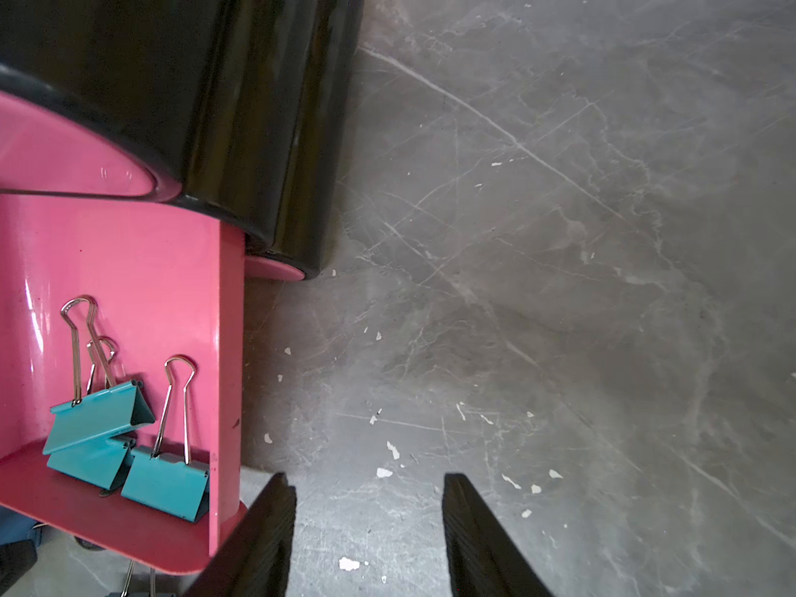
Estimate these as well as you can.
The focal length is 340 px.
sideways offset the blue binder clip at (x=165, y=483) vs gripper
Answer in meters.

About 0.112 meters left, I think.

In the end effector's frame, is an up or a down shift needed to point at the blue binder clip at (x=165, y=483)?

Move the gripper down.

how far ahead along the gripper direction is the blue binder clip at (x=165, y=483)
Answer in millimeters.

I'd say 63 millimeters.

